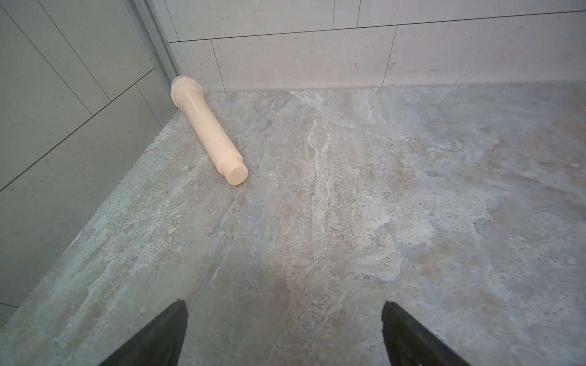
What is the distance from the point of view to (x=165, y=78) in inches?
15.81

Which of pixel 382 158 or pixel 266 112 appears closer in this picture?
pixel 382 158

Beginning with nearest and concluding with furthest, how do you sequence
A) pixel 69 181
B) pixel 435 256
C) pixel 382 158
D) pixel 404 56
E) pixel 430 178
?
pixel 435 256
pixel 430 178
pixel 382 158
pixel 69 181
pixel 404 56

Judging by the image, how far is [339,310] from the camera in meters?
0.152

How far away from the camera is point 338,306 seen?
0.505 feet

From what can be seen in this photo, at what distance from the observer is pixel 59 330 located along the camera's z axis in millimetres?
163

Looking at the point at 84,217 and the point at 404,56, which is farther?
the point at 404,56

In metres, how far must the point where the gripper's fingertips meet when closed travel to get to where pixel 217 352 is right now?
0.086

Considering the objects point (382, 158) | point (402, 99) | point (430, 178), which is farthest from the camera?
point (402, 99)

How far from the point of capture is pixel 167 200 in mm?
237

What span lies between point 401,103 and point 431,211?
190 millimetres

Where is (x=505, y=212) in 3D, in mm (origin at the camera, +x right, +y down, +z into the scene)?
(205, 15, 187)

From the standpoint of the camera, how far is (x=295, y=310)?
155mm

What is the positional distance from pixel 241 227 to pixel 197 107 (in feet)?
0.628

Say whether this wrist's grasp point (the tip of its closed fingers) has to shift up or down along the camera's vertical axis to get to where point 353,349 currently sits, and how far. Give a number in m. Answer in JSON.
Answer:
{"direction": "down", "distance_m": 0.047}

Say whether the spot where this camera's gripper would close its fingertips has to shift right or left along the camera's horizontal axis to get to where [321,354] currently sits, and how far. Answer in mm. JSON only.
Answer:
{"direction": "right", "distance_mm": 27}

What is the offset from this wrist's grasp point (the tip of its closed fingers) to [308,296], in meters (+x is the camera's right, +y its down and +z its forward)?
(0.021, 0.024, 0.066)

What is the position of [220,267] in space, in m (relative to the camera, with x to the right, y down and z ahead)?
(-0.055, 0.060, 0.182)

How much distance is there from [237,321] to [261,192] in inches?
4.66

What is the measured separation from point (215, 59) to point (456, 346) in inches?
19.15

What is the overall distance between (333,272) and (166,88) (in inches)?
17.74

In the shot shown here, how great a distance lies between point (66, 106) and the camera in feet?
0.858

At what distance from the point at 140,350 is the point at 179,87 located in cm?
34.5

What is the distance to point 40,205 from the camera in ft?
0.778

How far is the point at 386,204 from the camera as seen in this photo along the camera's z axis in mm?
204

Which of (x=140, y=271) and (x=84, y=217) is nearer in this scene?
(x=140, y=271)

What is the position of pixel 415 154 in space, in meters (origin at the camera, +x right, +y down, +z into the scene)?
(0.157, -0.044, 0.242)
